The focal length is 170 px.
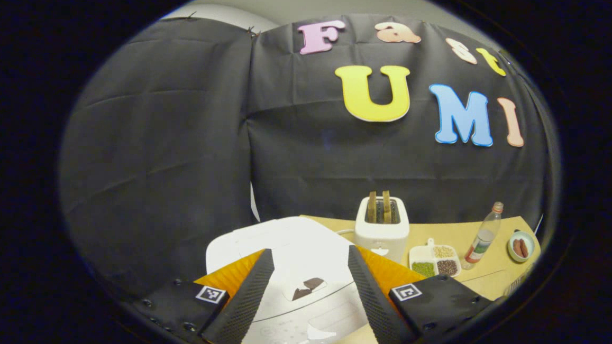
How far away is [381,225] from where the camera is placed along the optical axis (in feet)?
1.108

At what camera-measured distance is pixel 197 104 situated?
0.659 meters

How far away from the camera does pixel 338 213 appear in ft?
2.666

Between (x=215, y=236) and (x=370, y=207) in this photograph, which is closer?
(x=370, y=207)

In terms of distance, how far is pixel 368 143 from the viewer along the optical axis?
0.687 m

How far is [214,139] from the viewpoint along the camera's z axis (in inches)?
30.33

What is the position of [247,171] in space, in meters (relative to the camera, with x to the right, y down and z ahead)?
(-0.348, -0.005, 0.959)

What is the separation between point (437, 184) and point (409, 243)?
1.147 ft

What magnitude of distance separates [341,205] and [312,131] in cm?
42.6

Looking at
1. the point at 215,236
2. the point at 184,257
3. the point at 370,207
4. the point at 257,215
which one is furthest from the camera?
the point at 257,215

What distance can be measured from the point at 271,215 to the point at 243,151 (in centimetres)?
46.8

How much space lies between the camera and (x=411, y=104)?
0.568 meters

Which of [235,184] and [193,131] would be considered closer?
[193,131]

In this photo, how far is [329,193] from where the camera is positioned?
31.80 inches

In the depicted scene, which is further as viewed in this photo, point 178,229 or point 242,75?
point 242,75

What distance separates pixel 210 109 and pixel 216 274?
35.40 inches

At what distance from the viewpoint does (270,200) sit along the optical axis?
0.965 m

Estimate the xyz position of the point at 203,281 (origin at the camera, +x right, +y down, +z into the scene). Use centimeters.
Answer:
(-6.7, 8.0, 7.2)

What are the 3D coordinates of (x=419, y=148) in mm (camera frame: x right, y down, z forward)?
(484, -118, 598)

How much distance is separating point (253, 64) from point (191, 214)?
3.532 ft

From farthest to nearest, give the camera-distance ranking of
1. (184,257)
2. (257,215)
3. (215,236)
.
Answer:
(257,215) → (215,236) → (184,257)

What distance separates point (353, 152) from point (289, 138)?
32.8cm

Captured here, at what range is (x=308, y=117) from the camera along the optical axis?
77.3 centimetres
